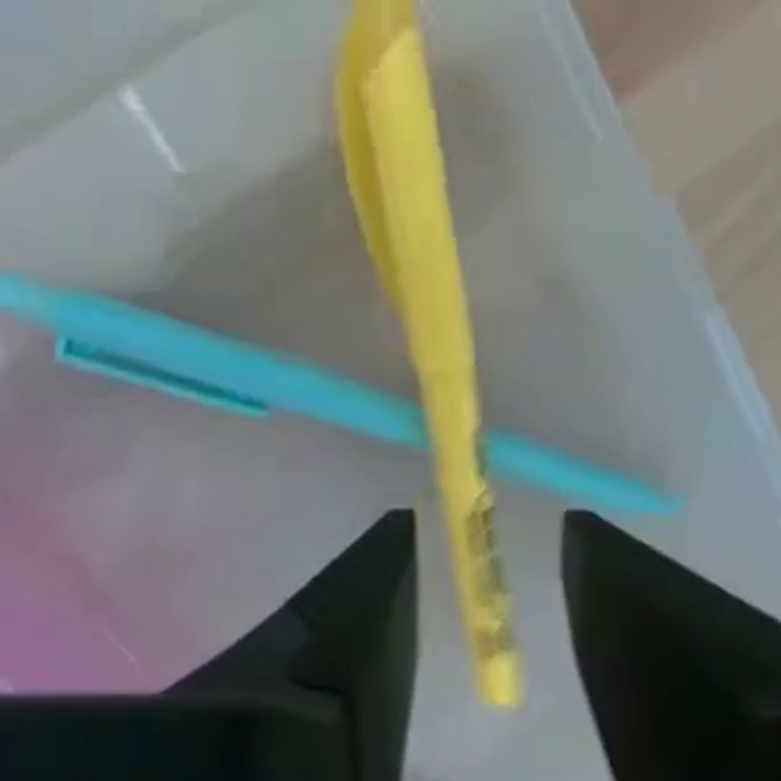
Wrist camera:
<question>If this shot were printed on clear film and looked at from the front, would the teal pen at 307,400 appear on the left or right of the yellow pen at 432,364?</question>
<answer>left</answer>
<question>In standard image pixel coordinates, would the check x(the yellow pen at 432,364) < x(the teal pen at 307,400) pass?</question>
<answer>no</answer>
